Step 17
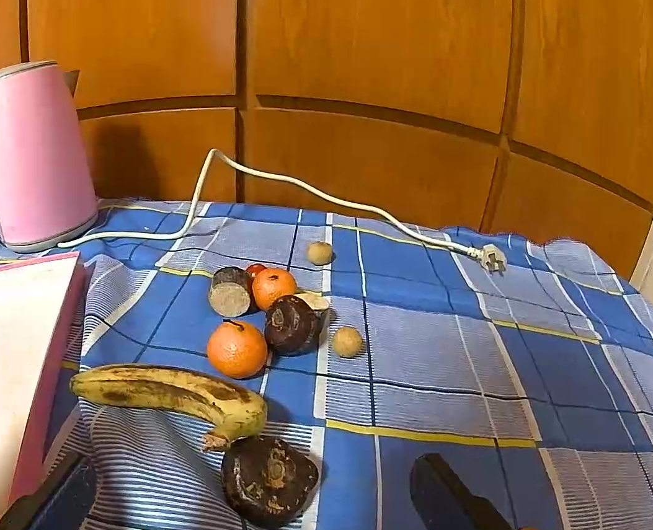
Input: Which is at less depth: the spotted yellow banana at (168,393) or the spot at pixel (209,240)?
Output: The spotted yellow banana at (168,393).
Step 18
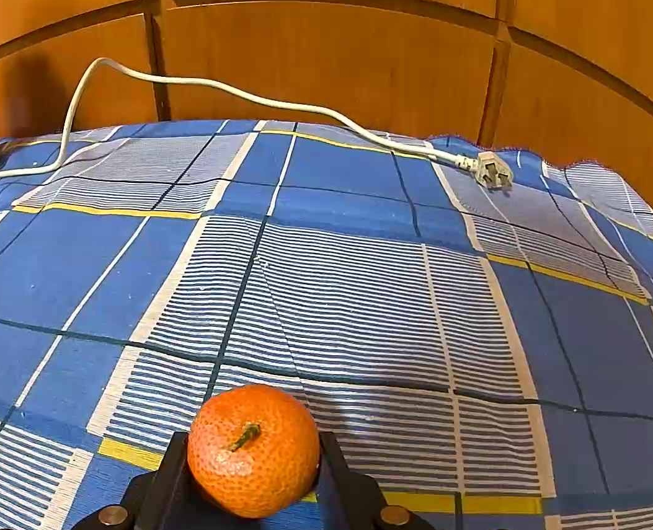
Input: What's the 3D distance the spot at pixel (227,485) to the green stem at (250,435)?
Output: 1.4 centimetres.
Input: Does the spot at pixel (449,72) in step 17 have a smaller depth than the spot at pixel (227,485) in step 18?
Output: Nope.
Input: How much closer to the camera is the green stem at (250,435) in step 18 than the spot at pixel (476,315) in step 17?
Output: 27.9 centimetres.
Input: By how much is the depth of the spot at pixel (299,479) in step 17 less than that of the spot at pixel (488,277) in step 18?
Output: 4.2 centimetres.
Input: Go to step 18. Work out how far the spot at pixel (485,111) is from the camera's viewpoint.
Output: 39.1 centimetres.
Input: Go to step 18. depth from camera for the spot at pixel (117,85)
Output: 38.1 centimetres.
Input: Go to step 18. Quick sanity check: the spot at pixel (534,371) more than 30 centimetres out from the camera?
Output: Nope.
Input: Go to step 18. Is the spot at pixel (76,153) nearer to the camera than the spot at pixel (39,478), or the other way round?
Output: The spot at pixel (39,478).
